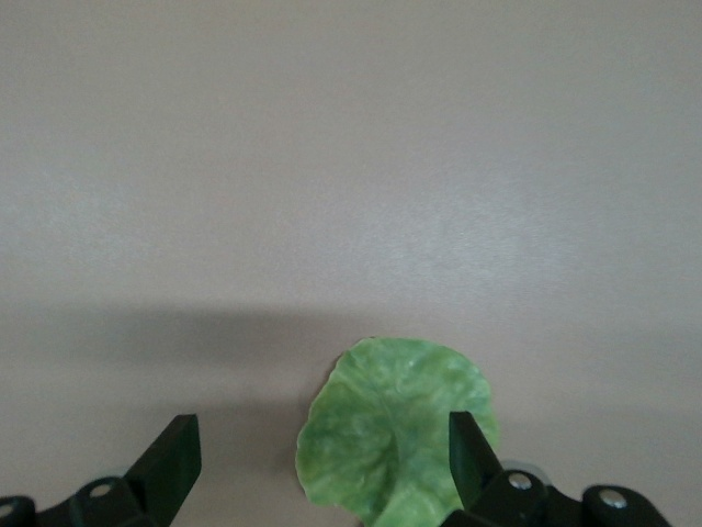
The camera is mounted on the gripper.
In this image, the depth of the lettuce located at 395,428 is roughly 237 millimeters.
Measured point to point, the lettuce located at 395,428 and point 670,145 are 230 millimeters apart.
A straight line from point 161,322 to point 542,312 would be 220 millimeters long.
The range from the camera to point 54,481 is 242 millimeters.
